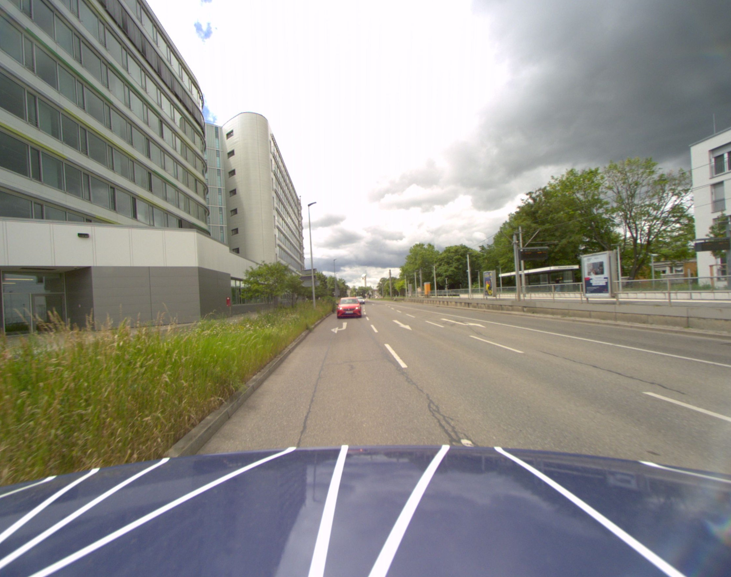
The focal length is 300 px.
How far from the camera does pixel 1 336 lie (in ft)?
45.9

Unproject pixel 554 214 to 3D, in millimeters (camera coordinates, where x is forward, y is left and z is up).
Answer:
(39271, -23295, 9186)

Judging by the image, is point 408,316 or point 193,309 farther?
point 408,316

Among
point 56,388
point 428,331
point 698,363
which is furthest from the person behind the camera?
point 428,331

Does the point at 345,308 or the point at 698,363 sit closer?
the point at 698,363

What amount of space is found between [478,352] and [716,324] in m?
6.57

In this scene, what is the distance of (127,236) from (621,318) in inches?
947

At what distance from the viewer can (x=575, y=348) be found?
9.02m

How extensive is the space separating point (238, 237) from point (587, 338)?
1905 inches

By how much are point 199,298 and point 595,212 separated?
48.1 m

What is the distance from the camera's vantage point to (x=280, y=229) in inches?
2148

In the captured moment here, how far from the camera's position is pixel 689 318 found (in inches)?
384

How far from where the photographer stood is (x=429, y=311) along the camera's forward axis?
28875 millimetres

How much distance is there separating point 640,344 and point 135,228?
23.3m

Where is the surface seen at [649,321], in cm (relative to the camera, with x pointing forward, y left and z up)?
(1094, -969, -117)

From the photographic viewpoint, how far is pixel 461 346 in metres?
9.95

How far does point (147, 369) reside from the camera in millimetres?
3012

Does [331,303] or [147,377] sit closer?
[147,377]

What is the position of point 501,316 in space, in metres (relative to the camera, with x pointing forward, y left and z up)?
(19.95, -8.67, -1.81)

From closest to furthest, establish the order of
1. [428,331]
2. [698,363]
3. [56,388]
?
1. [56,388]
2. [698,363]
3. [428,331]

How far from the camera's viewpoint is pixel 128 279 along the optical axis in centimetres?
1616

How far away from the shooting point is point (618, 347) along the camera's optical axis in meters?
9.09

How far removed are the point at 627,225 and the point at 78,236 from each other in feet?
184
